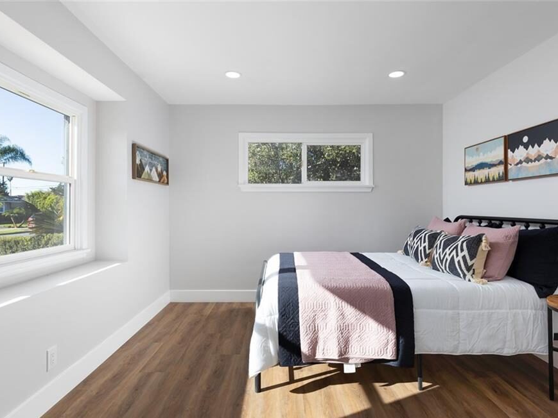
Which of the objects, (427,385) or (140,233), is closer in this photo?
(427,385)

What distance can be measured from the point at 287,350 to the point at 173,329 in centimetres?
159

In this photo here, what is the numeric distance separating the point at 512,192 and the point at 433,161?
1.22 m

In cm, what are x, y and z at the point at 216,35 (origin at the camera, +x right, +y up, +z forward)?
(-47, 131, 226)

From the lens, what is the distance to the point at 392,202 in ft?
12.4

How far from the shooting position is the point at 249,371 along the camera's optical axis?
1875 millimetres

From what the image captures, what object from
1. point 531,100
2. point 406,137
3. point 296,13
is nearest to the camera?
point 296,13

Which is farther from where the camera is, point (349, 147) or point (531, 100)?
point (349, 147)

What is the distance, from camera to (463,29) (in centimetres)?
218

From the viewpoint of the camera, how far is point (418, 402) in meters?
1.88

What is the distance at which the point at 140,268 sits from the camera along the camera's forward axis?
3.04 m

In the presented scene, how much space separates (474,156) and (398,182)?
0.88 meters

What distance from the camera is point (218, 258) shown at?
12.5 feet

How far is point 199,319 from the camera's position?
3.23 metres

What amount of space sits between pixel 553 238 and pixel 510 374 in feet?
3.44

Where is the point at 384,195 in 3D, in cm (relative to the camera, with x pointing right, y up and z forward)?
(135, 17, 380)

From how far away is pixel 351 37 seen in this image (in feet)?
7.49

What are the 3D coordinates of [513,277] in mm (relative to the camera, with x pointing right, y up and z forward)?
(1727, -508, 2179)

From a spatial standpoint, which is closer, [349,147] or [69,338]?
[69,338]

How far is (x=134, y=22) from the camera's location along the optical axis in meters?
2.11

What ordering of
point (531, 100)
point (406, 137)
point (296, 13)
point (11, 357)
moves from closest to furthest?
point (11, 357), point (296, 13), point (531, 100), point (406, 137)

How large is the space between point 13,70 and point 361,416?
2.99m

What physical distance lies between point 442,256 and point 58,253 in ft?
9.92
